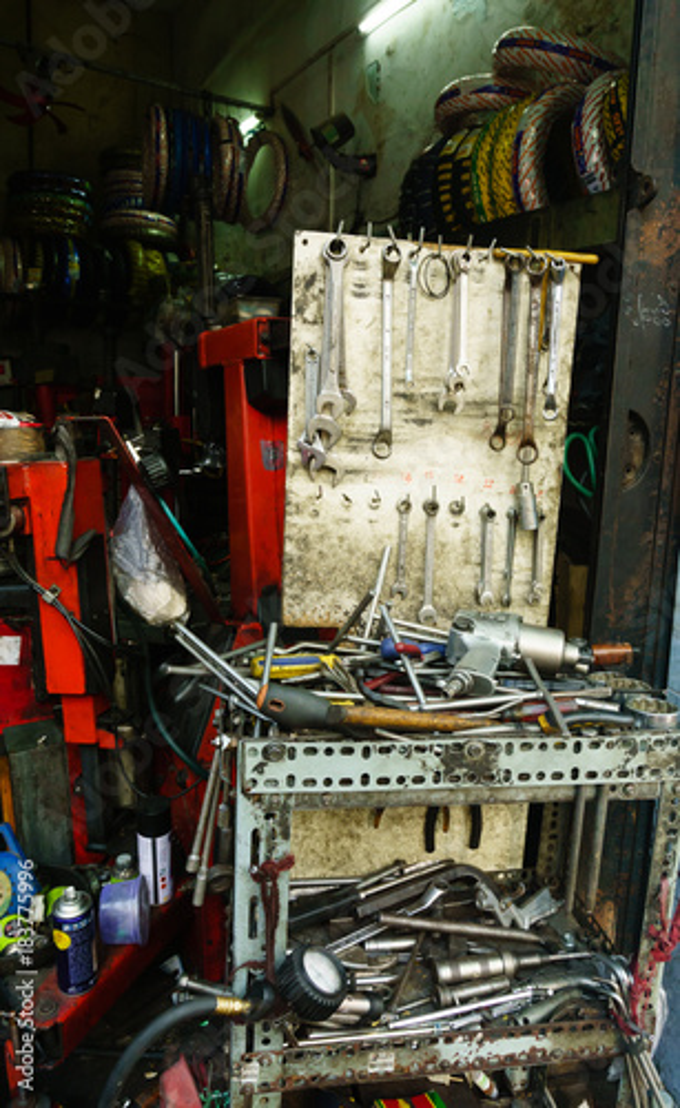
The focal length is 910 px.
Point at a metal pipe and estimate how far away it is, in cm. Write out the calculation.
Position in the image: (461, 929)
Opposite edges: (379, 918), (543, 940)
Apparent size = √((543 - 379)² + (940 - 918)²) = 165 px
True size ≈ 26.0 cm
Depth = focal length × true size / apparent size = 910 × 26.0 / 165 = 143.4 cm
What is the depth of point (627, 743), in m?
1.240
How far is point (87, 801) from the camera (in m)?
2.020
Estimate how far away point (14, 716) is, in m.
1.976
